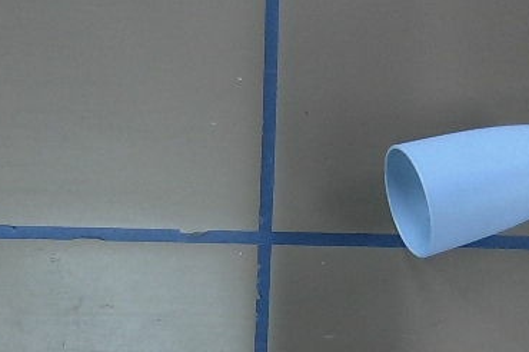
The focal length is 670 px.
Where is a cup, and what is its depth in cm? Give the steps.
Location: (459, 188)
Edges: (465, 130), (498, 231)
Size in the image = sqrt((498 - 465)**2 + (231 - 130)**2) = 106 px
Physical size ~ 6.9 cm
Depth = focal length * physical size / size in the image = 670 * 6.9 / 106 = 43.6 cm
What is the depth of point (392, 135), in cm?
48.5
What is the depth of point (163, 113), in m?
0.489
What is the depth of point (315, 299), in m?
0.501
